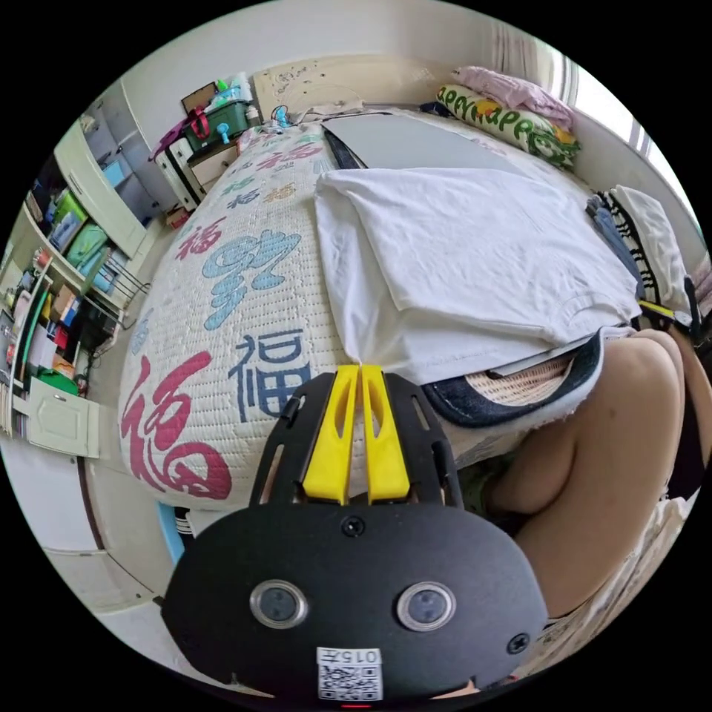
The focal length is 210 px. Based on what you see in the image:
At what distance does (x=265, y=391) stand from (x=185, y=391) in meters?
0.12

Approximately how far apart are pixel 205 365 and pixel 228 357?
0.04m

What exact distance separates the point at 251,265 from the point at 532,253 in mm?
489

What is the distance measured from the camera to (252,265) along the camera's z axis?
0.31 metres

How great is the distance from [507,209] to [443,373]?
41.0cm

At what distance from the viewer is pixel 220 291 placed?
0.958 ft

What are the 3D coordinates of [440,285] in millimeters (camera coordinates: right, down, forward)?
(104, -101, 244)

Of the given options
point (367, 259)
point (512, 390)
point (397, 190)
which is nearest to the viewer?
point (512, 390)

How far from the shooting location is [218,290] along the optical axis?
29.2 cm

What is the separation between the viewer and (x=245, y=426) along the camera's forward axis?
209 millimetres

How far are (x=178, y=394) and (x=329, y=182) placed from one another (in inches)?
18.52

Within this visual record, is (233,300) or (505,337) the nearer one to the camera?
(505,337)

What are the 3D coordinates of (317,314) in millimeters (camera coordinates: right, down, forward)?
(-52, -63, 257)

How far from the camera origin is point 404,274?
0.26 m

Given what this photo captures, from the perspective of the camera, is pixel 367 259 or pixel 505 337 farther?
pixel 367 259

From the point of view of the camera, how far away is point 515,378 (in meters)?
0.20

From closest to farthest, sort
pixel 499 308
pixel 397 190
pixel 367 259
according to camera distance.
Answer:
pixel 499 308 < pixel 367 259 < pixel 397 190

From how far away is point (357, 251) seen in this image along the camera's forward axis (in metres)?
0.28

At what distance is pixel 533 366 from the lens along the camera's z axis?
195 mm

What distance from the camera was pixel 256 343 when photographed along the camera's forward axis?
245 millimetres

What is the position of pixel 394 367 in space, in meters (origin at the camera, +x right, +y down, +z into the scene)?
(0.038, 0.003, 0.217)

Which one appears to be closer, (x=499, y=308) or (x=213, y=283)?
(x=499, y=308)

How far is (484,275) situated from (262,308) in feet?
1.03
